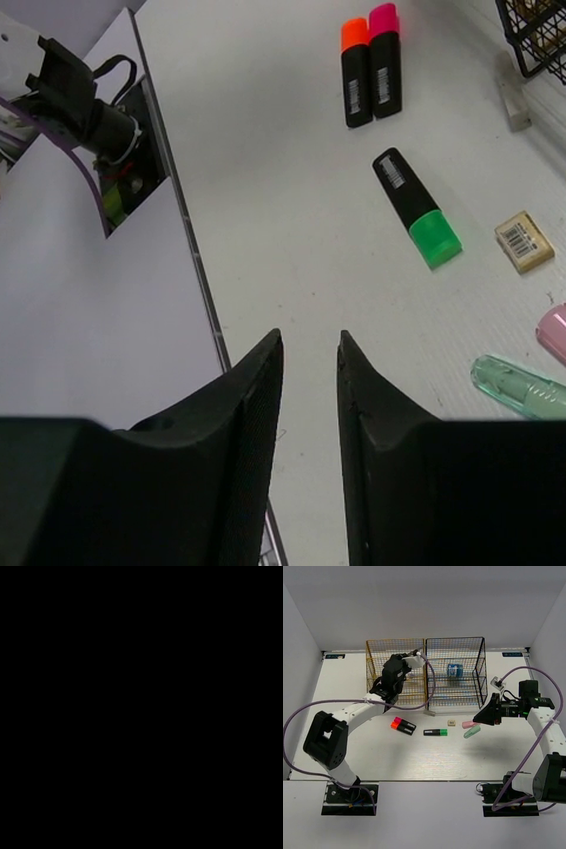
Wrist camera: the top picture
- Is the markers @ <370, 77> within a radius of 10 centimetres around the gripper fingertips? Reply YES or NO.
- NO.
